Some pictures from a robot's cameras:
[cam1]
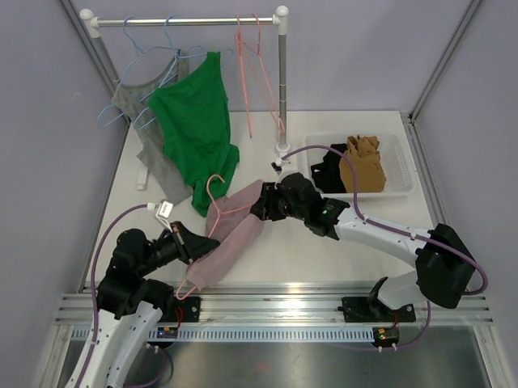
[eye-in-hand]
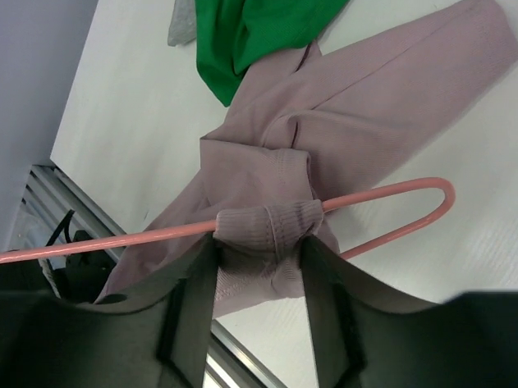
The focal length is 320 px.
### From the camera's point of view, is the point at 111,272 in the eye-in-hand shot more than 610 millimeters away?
No

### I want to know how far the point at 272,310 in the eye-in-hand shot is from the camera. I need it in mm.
312

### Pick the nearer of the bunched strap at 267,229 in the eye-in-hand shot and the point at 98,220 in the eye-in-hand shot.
bunched strap at 267,229 in the eye-in-hand shot

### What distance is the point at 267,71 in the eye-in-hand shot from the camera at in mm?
320

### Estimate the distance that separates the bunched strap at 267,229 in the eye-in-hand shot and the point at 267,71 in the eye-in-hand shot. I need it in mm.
228

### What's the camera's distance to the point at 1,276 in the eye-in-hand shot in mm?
331

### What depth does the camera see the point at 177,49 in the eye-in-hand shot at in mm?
410

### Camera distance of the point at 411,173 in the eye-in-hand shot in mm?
253

